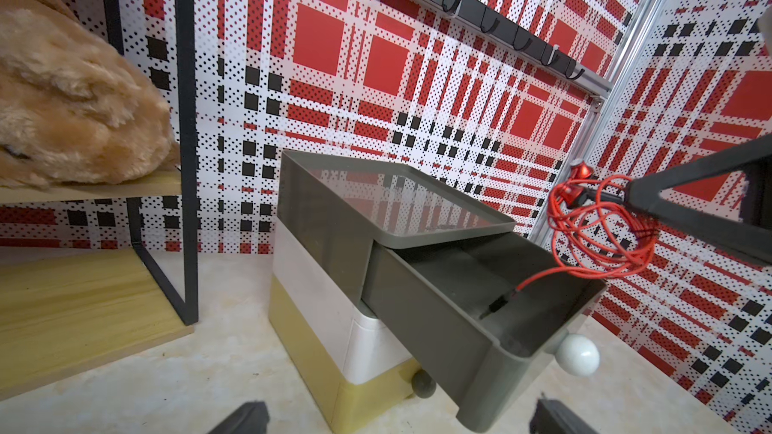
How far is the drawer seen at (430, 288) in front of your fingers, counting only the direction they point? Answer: Around 92mm
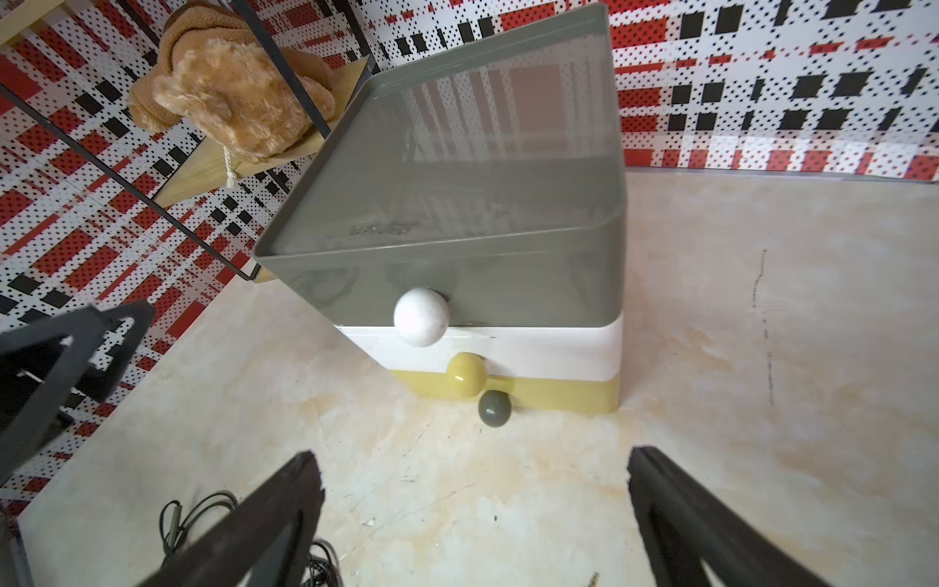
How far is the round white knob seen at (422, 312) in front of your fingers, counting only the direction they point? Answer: Around 79mm
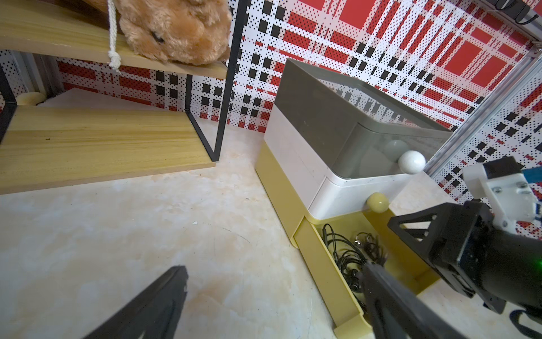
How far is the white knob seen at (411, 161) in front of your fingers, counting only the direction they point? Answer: Around 151mm
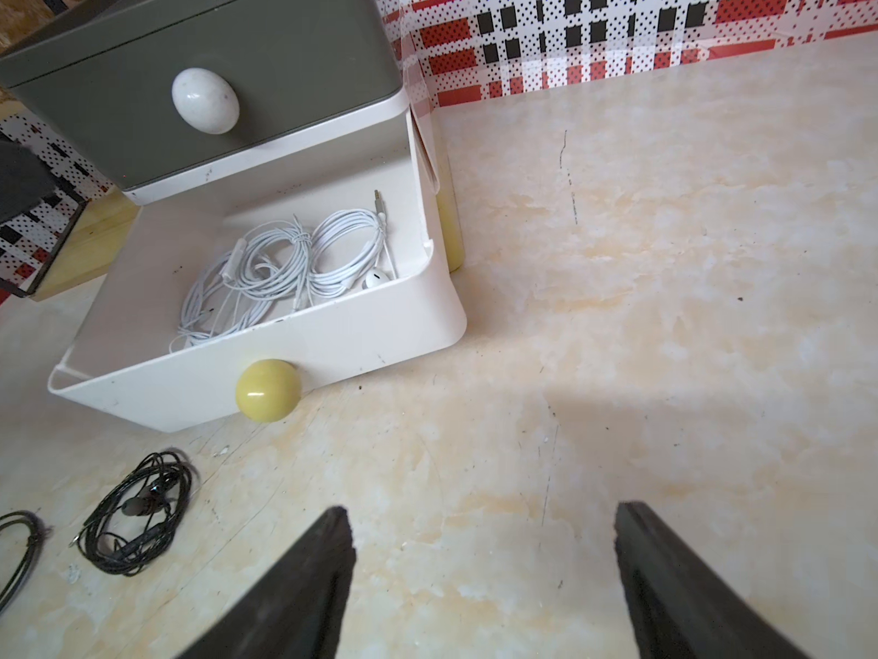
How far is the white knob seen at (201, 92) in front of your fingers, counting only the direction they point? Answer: Around 154mm
